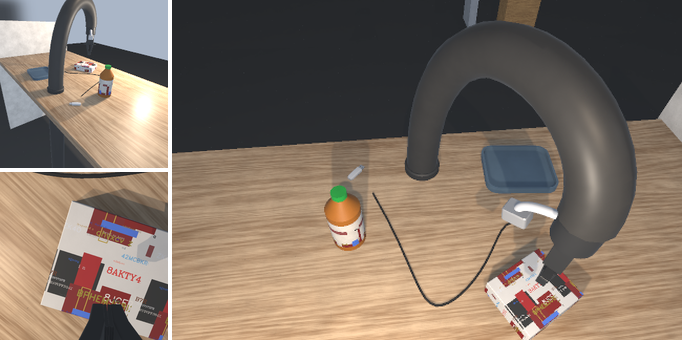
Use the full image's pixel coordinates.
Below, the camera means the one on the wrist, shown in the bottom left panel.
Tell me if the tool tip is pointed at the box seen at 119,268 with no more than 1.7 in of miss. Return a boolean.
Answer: true
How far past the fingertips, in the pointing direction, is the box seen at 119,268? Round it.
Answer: Approximately 0.07 m.
